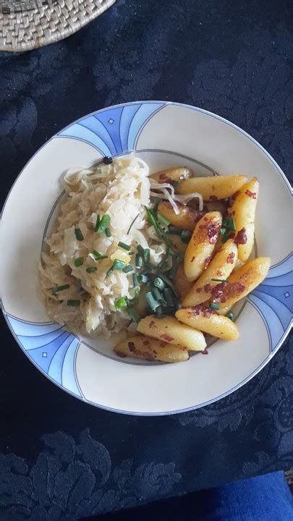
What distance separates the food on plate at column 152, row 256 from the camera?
About 0.68 meters.
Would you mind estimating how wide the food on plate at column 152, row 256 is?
About 0.19 meters.
